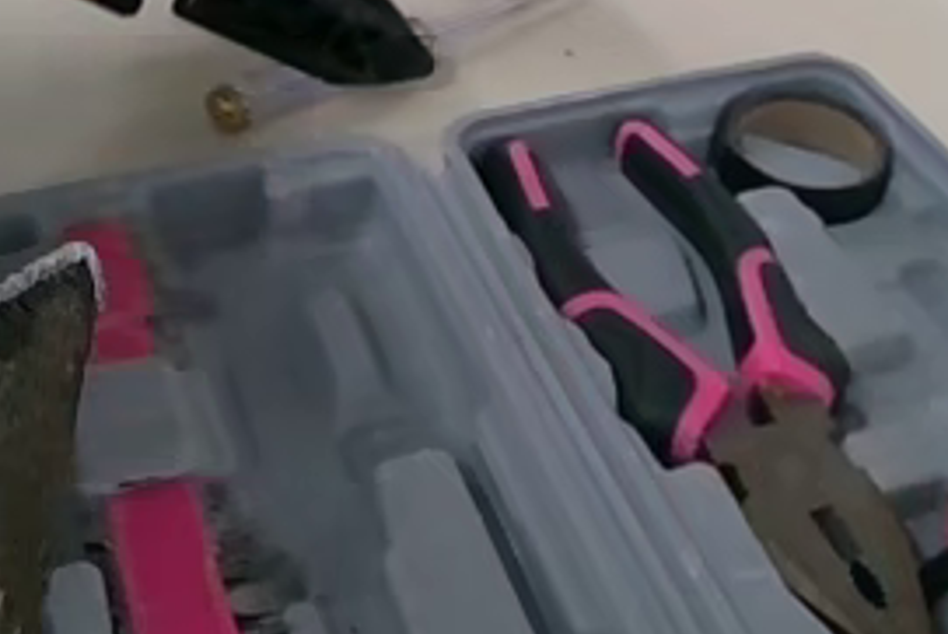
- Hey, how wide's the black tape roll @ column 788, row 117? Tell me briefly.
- Probably around 0.042 m.
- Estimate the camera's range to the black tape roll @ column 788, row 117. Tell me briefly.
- Estimated at 0.340 m.
